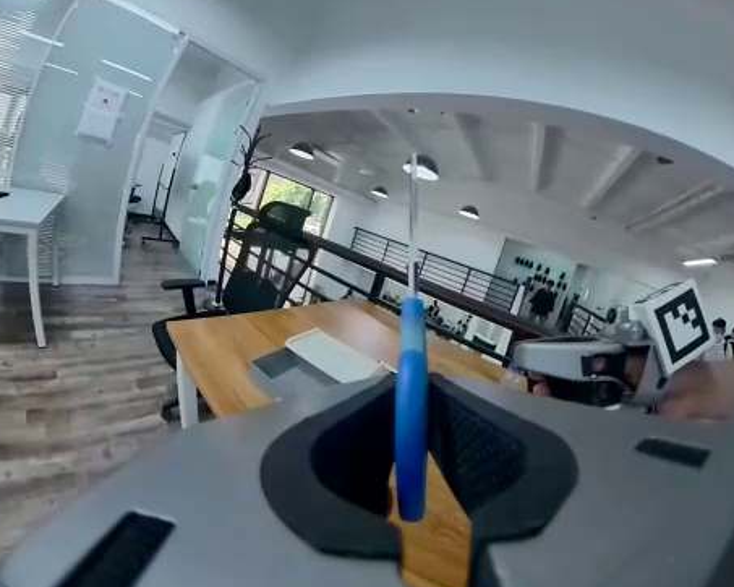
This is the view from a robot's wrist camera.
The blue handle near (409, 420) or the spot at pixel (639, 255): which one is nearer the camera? blue handle near (409, 420)
